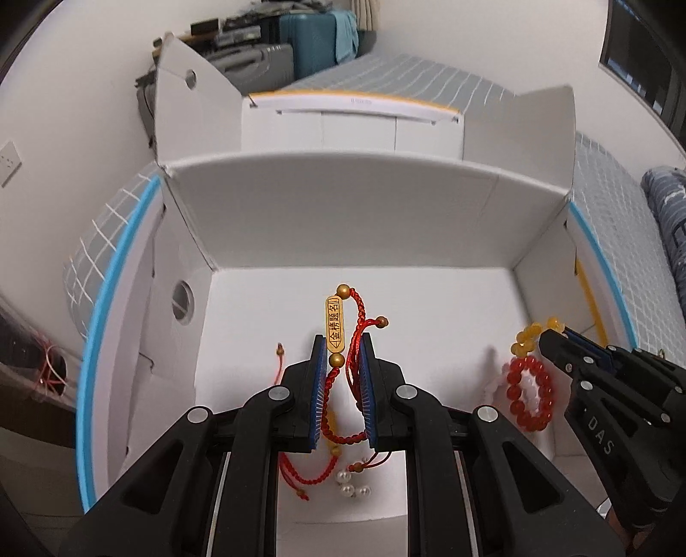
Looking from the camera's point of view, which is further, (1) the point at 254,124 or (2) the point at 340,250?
(1) the point at 254,124

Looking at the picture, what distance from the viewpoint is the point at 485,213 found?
0.19 meters

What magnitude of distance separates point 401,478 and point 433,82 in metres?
1.02

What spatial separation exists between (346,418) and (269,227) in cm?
15.6

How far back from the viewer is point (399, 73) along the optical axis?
697 mm

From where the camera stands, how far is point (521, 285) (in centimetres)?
24.6

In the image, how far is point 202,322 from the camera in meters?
0.20

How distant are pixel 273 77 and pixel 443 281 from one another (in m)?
0.77

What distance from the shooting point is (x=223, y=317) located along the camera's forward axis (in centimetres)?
21.3

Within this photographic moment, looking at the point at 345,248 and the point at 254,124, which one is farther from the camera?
the point at 254,124

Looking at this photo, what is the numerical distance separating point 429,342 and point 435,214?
0.11 m

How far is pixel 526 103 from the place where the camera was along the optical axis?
0.636ft

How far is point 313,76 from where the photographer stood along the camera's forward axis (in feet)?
2.12

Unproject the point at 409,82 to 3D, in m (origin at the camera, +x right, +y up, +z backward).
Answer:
(0.224, 0.652, -0.664)

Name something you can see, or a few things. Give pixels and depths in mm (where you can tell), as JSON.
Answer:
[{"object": "white cardboard box", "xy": [344, 222], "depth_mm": 197}, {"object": "limp red cord bracelet", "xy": [344, 377]}]

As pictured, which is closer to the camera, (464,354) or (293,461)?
(293,461)

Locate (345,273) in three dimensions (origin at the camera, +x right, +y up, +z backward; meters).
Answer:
(0.004, 0.007, -0.243)

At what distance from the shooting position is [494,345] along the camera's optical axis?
8.35 inches
